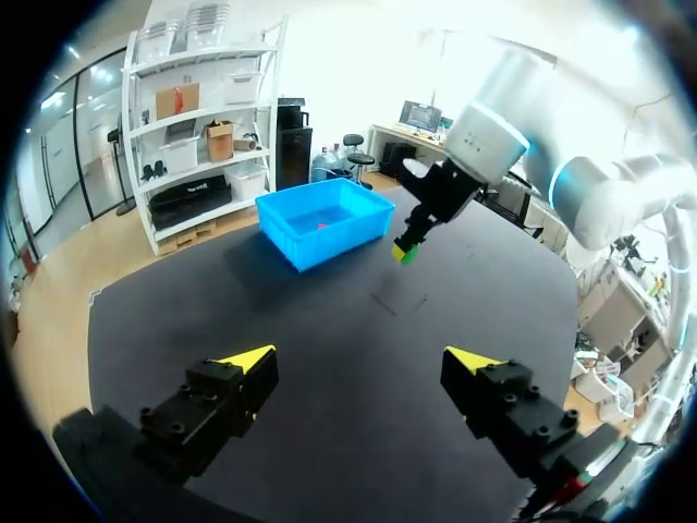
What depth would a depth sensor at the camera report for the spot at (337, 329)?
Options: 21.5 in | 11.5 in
11.5 in
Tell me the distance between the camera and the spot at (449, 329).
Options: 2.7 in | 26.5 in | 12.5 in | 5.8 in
12.5 in
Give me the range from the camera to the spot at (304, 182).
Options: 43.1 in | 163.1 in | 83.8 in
83.8 in
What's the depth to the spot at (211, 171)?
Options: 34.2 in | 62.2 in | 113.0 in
62.2 in
